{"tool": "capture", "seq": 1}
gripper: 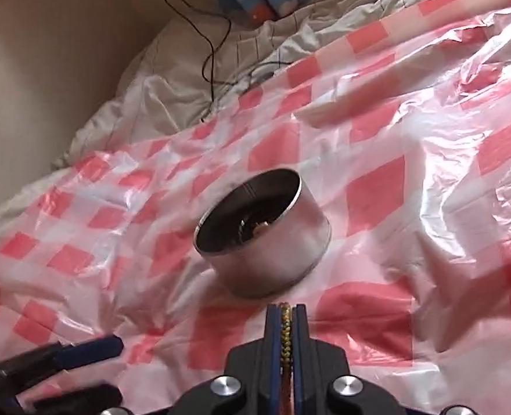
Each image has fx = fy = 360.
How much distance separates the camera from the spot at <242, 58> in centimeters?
78.0
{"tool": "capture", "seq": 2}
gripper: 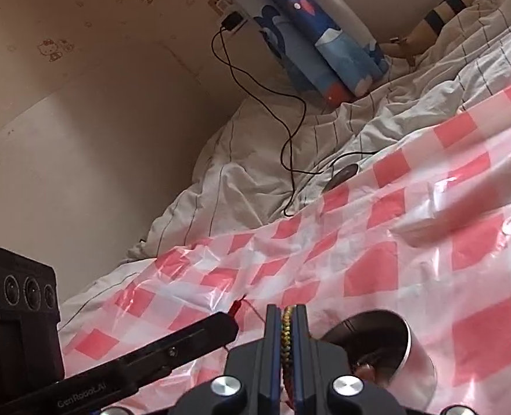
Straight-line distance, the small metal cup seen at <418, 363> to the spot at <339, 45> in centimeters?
74.6
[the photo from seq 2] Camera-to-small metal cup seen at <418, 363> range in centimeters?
20.6
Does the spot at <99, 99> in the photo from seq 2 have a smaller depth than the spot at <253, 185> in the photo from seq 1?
No.
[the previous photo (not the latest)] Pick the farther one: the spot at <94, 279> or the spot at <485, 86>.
spot at <94, 279>
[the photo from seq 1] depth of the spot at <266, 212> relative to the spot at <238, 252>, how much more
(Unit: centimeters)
7.2
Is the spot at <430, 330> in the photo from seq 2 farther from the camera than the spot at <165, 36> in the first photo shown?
No.
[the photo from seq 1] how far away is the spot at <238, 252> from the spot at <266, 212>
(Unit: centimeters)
7.9
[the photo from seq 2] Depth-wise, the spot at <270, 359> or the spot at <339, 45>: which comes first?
spot at <270, 359>
